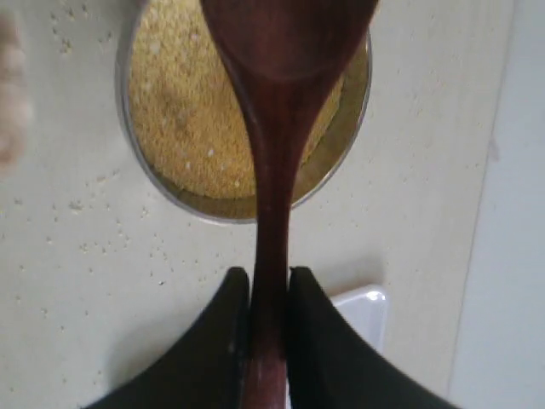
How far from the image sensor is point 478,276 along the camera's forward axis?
488 mm

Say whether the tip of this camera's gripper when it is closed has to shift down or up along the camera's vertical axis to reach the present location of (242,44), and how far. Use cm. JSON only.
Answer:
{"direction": "up", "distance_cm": 6.3}

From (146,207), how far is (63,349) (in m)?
0.106

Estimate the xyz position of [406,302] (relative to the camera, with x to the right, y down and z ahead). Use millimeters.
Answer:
(146, 125, 455)

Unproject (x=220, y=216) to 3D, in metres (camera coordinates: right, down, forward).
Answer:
(-0.026, 0.015, 0.220)

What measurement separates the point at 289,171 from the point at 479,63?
1.154ft

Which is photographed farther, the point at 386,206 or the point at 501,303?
the point at 501,303

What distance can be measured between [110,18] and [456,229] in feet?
1.282

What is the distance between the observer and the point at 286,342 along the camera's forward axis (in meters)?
0.103

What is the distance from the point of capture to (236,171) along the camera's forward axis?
0.238 m

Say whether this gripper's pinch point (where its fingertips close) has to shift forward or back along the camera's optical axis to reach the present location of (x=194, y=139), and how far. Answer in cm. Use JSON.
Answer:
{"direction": "forward", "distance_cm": 9.9}

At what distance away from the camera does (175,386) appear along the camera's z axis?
65 millimetres

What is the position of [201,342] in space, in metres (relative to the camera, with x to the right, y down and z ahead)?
(-0.013, 0.029, 0.079)

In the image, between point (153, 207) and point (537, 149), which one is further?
point (537, 149)

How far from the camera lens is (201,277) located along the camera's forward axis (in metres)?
0.306

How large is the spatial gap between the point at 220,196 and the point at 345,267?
18.8cm

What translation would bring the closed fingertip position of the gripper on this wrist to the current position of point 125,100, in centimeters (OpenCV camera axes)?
(-6.1, -6.8, 5.9)

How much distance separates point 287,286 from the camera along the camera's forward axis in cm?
10.3

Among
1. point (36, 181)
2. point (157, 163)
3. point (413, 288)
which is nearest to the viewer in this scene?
point (157, 163)

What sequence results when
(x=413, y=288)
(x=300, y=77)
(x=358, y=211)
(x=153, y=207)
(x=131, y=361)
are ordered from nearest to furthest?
(x=300, y=77), (x=153, y=207), (x=131, y=361), (x=358, y=211), (x=413, y=288)

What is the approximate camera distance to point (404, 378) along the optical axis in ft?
0.226

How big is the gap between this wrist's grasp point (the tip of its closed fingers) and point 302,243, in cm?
22.8

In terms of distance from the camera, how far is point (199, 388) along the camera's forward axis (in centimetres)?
6.4

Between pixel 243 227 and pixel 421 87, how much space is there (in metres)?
0.190

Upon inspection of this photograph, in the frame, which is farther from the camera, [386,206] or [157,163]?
[386,206]

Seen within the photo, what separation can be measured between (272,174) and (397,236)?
0.338 meters

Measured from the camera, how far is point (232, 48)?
93 millimetres
